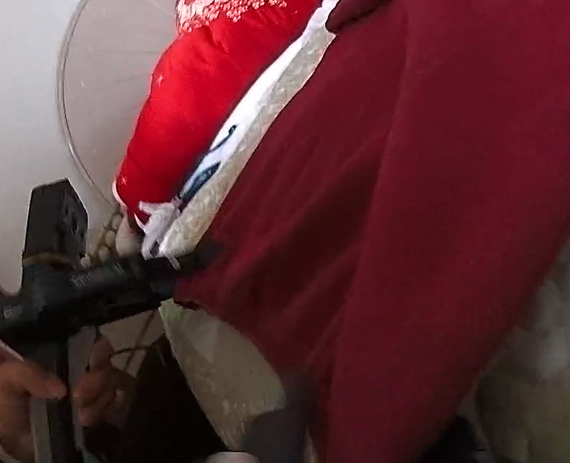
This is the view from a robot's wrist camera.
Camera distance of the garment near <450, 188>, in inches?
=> Its depth is about 4.6 in.
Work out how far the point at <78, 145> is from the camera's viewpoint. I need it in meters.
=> Roughly 1.403 m from the viewpoint.
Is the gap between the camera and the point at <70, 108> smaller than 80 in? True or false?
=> true
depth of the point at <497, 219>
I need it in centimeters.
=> 10.3 cm, roughly.
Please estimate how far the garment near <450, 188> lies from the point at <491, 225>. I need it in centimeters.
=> Somewhere around 1.9 cm.
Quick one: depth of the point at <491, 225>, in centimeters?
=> Looks like 10.3 cm.
